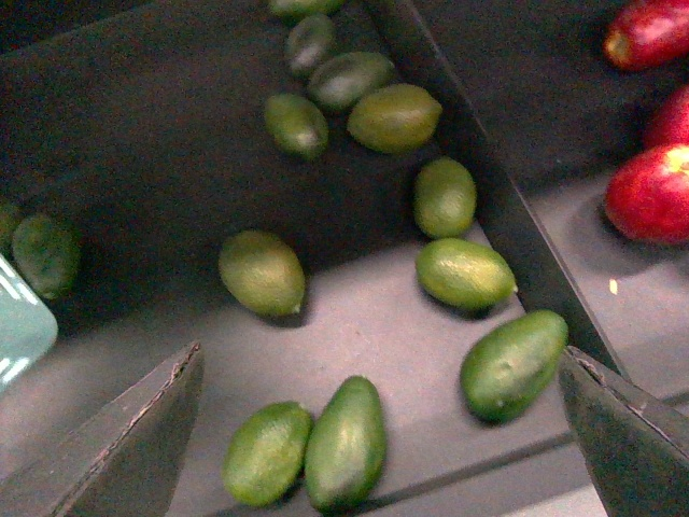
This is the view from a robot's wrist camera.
Looking at this photo, is the dark divider wall at (484,193) or the elongated dark green avocado at (346,443) farther from where the picture was taken?

the dark divider wall

Camera-to-pixel (396,157) range?

45.2 cm

What depth does the camera see pixel (286,408) at?

32.2 cm

Pixel (641,345) is it farther from camera than pixel (73,290)? Answer yes or no.

no

